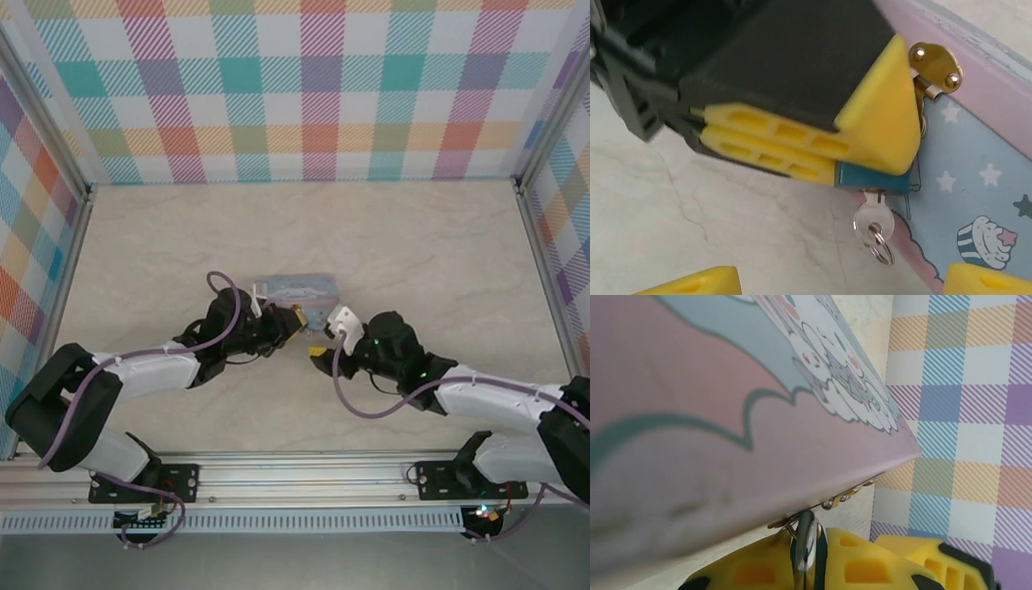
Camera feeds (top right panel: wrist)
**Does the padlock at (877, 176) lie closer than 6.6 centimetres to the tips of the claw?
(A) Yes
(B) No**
A

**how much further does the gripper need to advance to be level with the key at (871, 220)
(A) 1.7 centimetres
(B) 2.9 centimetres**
B

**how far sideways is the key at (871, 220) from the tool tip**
right 0.9 centimetres

